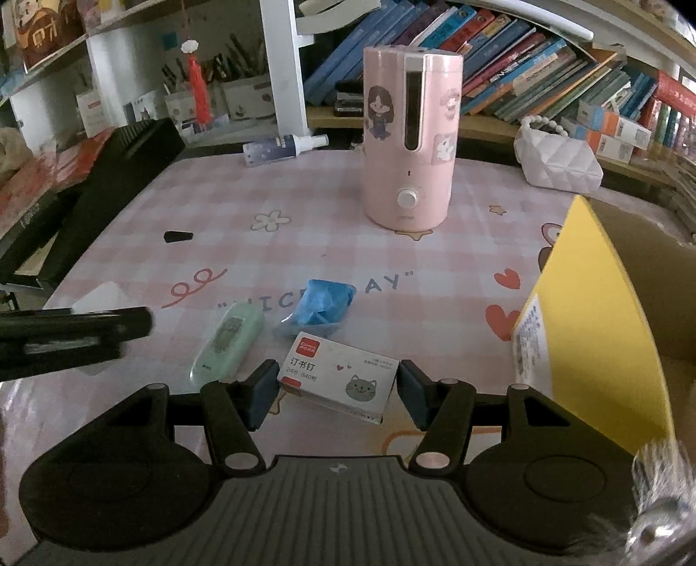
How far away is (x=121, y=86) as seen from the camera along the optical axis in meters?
0.490

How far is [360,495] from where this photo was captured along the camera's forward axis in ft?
0.158

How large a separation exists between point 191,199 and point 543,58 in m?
0.570

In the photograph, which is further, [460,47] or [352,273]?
[460,47]

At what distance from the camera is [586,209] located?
4.67 inches

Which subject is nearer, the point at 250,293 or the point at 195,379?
the point at 195,379

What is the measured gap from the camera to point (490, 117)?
0.441 m

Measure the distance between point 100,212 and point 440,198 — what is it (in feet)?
1.380

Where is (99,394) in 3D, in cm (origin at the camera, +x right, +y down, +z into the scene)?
(-18.1, 8.1, 19.2)

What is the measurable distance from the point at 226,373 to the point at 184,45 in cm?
45.3

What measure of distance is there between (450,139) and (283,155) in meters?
0.252

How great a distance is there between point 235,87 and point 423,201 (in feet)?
1.603

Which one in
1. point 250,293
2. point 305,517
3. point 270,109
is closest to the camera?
point 305,517

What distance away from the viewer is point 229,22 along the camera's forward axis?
513 millimetres

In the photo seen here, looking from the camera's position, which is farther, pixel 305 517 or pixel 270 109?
pixel 270 109

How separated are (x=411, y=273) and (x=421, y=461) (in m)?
0.215

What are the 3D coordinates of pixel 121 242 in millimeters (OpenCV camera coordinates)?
(-256, -56, 326)

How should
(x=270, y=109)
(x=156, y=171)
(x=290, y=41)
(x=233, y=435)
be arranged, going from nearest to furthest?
(x=233, y=435)
(x=290, y=41)
(x=156, y=171)
(x=270, y=109)

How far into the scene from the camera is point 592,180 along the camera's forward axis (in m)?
0.323

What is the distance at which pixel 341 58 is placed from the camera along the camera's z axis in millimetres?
416

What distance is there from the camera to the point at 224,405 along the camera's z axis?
0.255ft

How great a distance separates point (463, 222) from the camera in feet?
1.008

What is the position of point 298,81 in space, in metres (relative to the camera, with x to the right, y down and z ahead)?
(-0.050, -0.284, 0.378)
